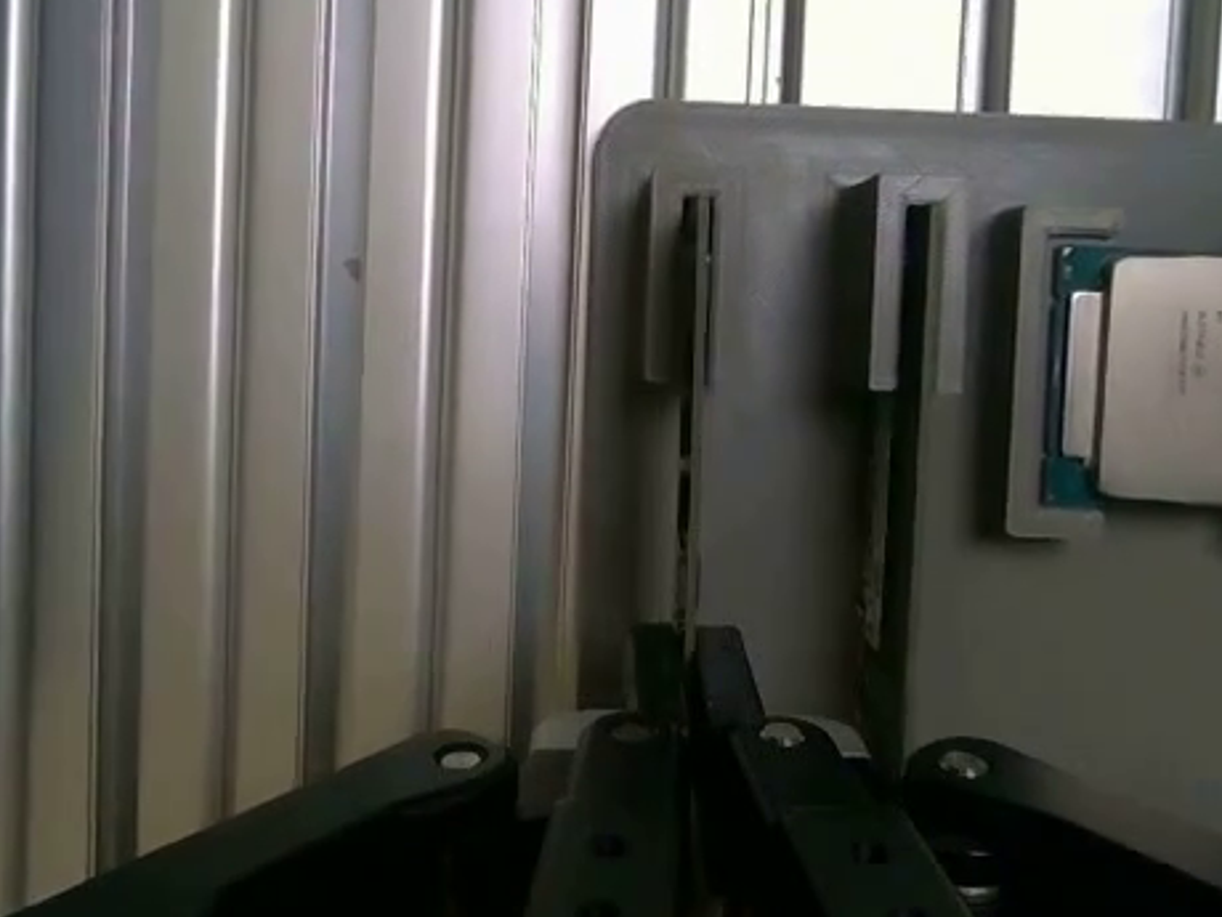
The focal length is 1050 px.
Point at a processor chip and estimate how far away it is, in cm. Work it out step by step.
Position in the image: (1212, 338)
Edges: (1206, 504), (1220, 258)
Size in pixels = √((1220 - 1206)² + (504 - 258)²) = 246 px
Physical size ≈ 4.2 cm
Depth = focal length × physical size / size in pixels = 1050 × 4.2 / 246 = 17.9 cm
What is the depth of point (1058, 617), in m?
0.19
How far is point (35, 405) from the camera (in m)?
0.20
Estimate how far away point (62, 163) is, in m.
0.20
